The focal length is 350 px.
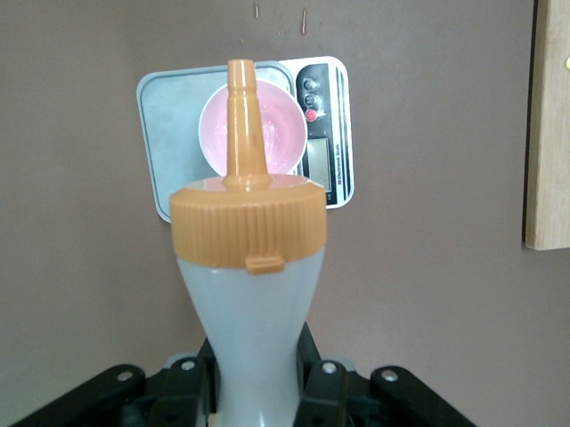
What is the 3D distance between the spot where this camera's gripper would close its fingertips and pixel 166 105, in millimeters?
244

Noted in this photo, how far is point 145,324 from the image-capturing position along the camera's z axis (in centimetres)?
39.9

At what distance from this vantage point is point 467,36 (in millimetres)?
352

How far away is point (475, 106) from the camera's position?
0.366 metres

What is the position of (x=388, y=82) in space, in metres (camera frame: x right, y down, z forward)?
(0.106, -0.139, 0.357)

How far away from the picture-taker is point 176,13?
335 mm

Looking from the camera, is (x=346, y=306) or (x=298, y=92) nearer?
(x=298, y=92)

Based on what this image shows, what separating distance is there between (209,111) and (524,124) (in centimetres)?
34.0

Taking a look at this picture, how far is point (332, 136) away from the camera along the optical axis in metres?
0.346

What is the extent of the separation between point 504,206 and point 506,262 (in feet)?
0.224

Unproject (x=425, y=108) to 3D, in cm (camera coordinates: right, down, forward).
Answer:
(14.7, -11.3, 36.5)

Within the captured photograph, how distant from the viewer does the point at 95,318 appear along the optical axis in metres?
0.395

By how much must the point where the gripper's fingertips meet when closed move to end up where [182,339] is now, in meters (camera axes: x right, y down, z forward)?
(-0.113, 0.087, 0.241)

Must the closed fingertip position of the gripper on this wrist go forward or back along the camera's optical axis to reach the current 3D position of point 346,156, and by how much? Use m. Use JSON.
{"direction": "forward", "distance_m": 0.187}

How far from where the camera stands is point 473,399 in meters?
0.439

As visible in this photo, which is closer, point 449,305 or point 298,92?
point 298,92

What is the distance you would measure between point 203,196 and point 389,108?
0.307 m

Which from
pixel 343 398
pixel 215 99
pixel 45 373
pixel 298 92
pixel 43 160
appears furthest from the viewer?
pixel 45 373

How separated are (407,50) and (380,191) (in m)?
0.148

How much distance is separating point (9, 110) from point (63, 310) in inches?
8.74

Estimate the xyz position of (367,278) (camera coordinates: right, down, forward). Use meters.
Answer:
(0.093, 0.074, 0.400)

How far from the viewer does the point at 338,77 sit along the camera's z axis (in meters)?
0.334

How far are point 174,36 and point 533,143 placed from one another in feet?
1.283

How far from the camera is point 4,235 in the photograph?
371 millimetres

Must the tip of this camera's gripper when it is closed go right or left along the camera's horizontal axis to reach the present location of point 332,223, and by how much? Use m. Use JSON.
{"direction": "right", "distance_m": 0.061}

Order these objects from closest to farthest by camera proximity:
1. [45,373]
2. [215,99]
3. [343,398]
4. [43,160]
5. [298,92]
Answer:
[343,398] → [215,99] → [298,92] → [43,160] → [45,373]
